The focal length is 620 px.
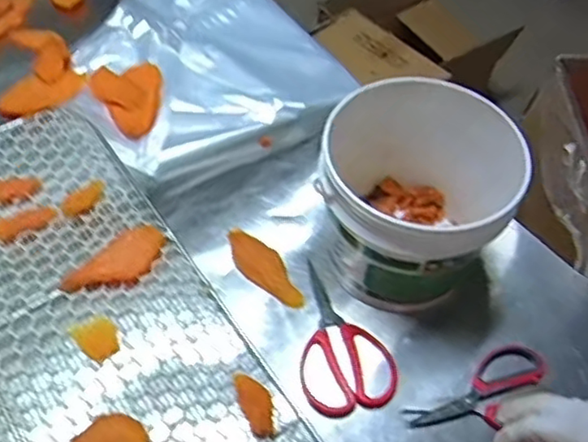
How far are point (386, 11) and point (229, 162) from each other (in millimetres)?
1030

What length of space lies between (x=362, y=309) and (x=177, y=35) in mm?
498

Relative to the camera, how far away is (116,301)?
0.675 metres

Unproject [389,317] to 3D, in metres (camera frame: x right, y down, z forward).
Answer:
(0.106, 0.107, 0.689)

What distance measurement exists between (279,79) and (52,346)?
46.1 centimetres

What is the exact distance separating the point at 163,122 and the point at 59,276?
25.9 centimetres

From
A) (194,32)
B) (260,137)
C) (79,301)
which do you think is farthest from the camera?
(194,32)

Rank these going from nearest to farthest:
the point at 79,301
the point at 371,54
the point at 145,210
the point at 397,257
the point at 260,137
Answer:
the point at 397,257
the point at 79,301
the point at 145,210
the point at 260,137
the point at 371,54

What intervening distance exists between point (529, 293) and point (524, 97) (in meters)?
1.183

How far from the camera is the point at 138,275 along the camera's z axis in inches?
27.09

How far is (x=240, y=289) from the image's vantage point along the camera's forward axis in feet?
2.303

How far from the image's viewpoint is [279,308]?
2.268 feet

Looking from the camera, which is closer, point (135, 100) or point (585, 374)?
point (585, 374)

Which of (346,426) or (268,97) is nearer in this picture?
(346,426)

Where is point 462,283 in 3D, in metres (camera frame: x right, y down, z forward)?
(0.191, 0.071, 0.703)

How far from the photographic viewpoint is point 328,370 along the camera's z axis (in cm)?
64.4

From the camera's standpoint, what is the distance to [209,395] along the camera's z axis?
631 mm

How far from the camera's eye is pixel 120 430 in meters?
0.600

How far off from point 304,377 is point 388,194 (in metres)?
0.253

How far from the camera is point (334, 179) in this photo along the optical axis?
0.582m

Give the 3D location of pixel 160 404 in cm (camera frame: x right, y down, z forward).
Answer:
(-13.5, 18.4, 62.6)

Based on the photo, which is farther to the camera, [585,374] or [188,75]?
[188,75]

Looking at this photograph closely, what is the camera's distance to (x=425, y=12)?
1.630 metres
